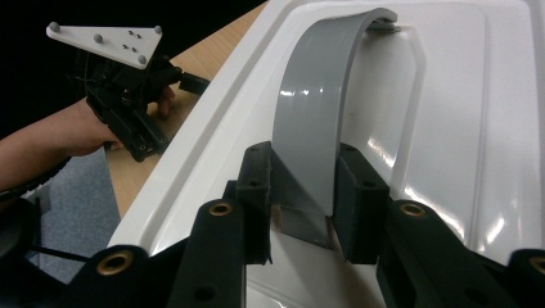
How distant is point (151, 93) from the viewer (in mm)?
311

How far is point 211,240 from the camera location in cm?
6.0

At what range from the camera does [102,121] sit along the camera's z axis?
0.28 m

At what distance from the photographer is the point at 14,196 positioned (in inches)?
12.76

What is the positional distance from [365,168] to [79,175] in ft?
4.78

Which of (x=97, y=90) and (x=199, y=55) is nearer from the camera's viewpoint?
(x=97, y=90)

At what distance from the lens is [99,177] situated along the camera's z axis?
1.20 metres

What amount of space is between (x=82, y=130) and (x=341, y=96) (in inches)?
12.01

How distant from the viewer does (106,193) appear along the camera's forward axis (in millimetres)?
1135

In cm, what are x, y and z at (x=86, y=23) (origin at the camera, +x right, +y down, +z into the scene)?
(-31.4, -22.0, 46.9)

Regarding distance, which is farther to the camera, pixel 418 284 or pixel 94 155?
pixel 94 155

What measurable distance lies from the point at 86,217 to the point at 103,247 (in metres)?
0.17

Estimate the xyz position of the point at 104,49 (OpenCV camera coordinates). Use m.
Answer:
(-0.136, -0.085, 0.225)

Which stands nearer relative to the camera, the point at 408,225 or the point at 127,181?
the point at 408,225

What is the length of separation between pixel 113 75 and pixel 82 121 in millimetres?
76

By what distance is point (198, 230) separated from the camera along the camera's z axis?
0.06 metres

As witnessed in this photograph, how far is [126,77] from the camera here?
25.9cm

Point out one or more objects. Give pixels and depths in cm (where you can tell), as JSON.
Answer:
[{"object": "grey arched handle", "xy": [315, 108], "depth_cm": 9.1}, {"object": "lid", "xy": [451, 96]}]
